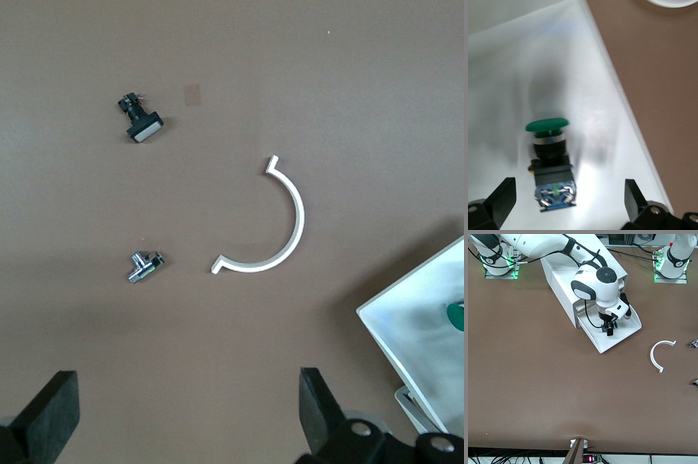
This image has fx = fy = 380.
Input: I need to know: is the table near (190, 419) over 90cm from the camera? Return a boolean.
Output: false
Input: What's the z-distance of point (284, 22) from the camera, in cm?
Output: 53.6cm
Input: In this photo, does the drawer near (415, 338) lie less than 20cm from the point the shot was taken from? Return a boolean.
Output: false
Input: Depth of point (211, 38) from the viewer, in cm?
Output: 53.2cm
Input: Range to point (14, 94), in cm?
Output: 52.3cm
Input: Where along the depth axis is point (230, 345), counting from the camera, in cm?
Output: 59.0cm
